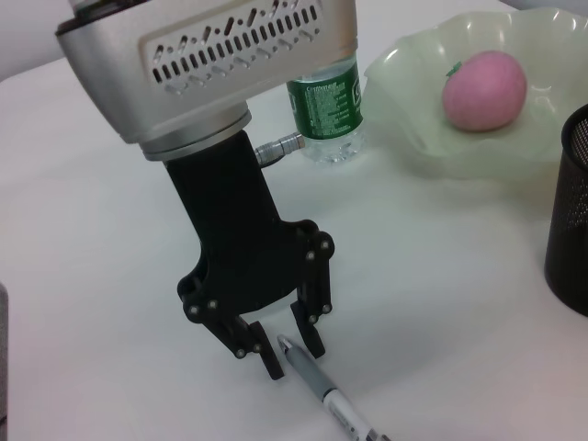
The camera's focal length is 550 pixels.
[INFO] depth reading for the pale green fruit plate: 0.492 m
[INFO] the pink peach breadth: 0.064 m
